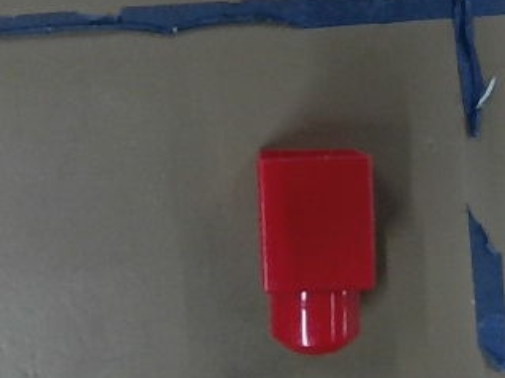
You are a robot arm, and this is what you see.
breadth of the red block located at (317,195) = 3.1 cm
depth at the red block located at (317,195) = 20.0 cm
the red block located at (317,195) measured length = 5.8 cm
